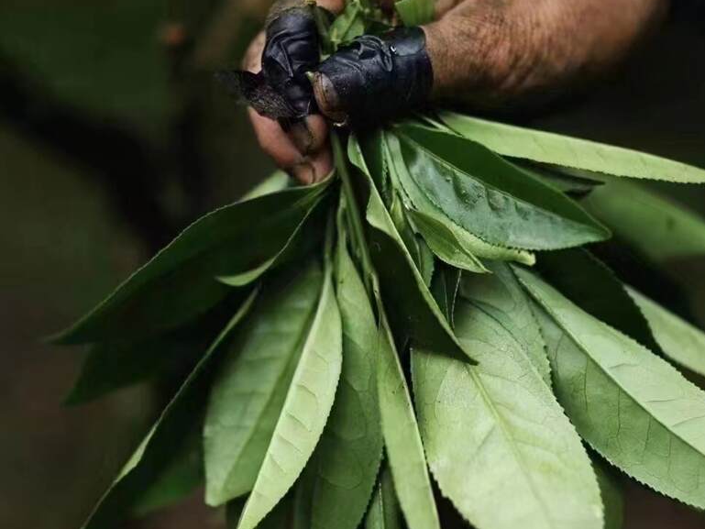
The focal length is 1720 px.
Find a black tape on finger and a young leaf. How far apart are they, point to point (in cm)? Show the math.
Black tape on finger: at (378, 78), depth ≈ 48.7 cm
Young leaf: at (339, 440), depth ≈ 49.1 cm
Offset in the image plane ≈ 10.3 cm
Depth offset = 49.1 - 48.7 = 0.4 cm
Total distance = √(offset in the image plane² + depth offset²) = √(10.3² + 0.4²) = 10.3 cm
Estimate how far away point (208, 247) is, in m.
0.503
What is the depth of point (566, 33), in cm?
59.1
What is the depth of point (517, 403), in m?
0.465
